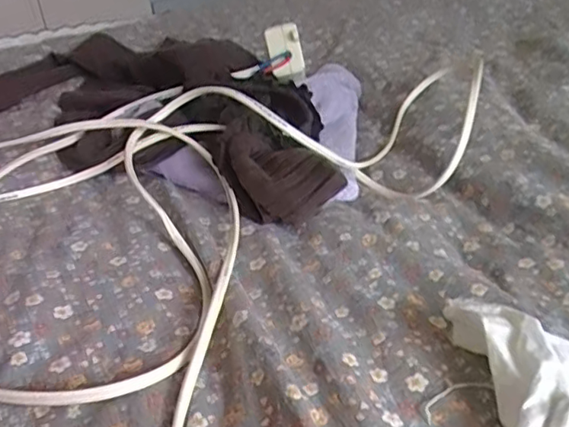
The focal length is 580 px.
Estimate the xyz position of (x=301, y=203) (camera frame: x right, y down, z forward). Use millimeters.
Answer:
(13, -8, 465)

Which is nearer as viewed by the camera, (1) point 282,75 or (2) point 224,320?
(2) point 224,320

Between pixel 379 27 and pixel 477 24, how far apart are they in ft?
0.501

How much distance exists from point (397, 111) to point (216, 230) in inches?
10.37

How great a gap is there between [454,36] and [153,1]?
1786 mm

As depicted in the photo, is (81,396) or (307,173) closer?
(81,396)

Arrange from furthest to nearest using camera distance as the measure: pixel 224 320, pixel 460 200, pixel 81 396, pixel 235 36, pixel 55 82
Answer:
1. pixel 235 36
2. pixel 55 82
3. pixel 460 200
4. pixel 224 320
5. pixel 81 396

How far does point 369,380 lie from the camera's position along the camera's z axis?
347mm

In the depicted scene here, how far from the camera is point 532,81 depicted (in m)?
0.680

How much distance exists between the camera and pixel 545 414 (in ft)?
0.997

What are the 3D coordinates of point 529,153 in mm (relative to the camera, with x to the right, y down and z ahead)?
(214, -52, 521)

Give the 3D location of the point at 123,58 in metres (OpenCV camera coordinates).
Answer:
(-0.217, -0.209, 0.767)

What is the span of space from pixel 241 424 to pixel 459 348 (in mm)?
150

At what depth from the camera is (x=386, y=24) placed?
86.5cm

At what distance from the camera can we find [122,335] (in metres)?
0.379

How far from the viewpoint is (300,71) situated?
62.3cm

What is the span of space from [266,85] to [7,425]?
0.397m

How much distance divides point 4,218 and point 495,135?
451 mm

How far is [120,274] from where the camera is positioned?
0.434 meters

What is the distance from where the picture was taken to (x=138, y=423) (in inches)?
12.70

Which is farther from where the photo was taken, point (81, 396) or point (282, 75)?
point (282, 75)

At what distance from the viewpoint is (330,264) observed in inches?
17.61

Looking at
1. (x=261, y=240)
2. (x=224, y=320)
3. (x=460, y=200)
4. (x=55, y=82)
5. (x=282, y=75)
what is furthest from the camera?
(x=55, y=82)
